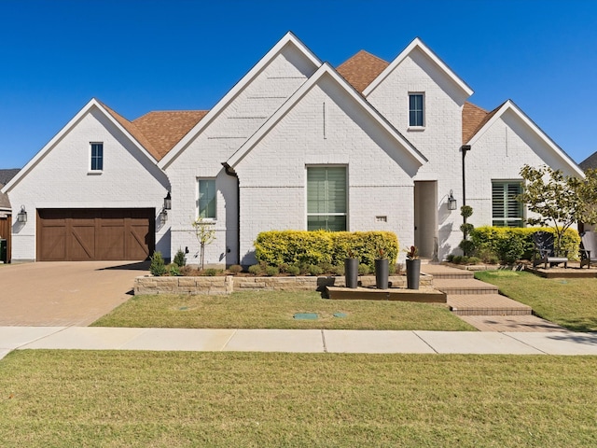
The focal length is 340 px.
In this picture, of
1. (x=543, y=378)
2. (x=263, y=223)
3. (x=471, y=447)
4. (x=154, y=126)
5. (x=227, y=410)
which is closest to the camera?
(x=471, y=447)

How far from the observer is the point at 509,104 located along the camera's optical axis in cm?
1414

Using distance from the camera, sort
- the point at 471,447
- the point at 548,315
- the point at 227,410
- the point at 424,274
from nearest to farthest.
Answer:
the point at 471,447
the point at 227,410
the point at 548,315
the point at 424,274

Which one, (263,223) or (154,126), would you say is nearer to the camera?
(263,223)

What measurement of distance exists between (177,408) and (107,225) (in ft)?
53.0

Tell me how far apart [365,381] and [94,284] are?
9816 mm

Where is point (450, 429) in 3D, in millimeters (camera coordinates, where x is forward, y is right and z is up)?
(3111, 1377, -1869)

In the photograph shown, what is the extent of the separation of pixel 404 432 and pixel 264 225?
918 centimetres

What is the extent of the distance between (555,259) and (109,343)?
1332cm

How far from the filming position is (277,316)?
7.21m

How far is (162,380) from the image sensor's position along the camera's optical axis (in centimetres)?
411

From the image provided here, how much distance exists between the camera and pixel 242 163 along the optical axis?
11.8 meters

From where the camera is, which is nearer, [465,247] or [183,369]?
[183,369]

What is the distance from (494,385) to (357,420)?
75.3 inches

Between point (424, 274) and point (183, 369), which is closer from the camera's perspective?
point (183, 369)

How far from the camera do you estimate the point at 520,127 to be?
14219 mm

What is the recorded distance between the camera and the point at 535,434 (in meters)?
3.05

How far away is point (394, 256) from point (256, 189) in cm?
511

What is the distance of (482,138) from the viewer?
46.8 ft

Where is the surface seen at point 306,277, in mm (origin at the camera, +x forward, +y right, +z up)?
(9750, 226, -1527)

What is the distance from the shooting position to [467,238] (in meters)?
14.0

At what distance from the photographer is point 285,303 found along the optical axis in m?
8.34

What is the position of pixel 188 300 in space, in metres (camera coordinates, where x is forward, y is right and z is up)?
(8.77, -2.81, -1.95)
